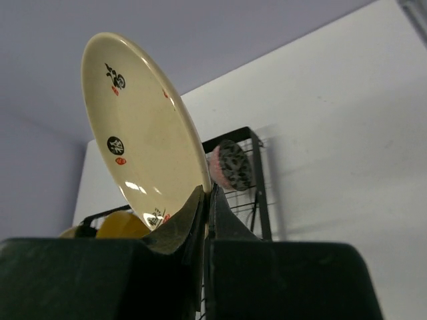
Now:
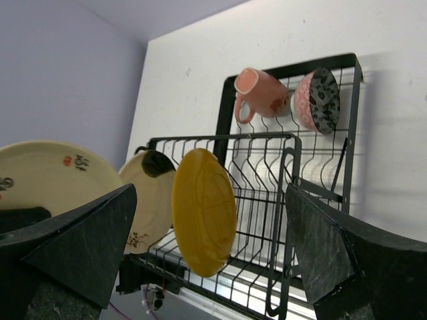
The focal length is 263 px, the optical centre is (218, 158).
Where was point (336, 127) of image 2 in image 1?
[250, 184]
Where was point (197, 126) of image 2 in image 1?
hidden
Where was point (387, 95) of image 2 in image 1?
[282, 153]
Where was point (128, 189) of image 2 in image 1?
on the gripper
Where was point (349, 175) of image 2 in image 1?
[267, 223]
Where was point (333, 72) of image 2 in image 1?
[239, 142]
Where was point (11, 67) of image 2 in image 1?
out of view
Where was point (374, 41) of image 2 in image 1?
[264, 117]
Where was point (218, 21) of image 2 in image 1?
hidden
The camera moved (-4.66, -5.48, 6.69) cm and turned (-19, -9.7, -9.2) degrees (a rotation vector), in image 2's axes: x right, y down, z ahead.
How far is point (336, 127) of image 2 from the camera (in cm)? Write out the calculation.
In image 1: (250, 184)
Lens distortion: small
Corrected for the turn = (250, 184) rotated by (19, 9.7, 9.2) degrees = (300, 104)
Shift in x = 300 - 336 = -36 px
Pixels from centre = 300 - 218 = 82 px
Depth = (focal length × move right - pixels from centre × move ahead) / shift = (263 × (-4.66) - 82 × 6.69) / (-36) = (-1225.58 - 548.58) / (-36) = -1774.16 / (-36) = 49.3 cm
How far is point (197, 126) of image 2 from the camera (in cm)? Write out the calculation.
In image 1: hidden, so can't triangulate
Estimated depth ≈ 74.0 cm
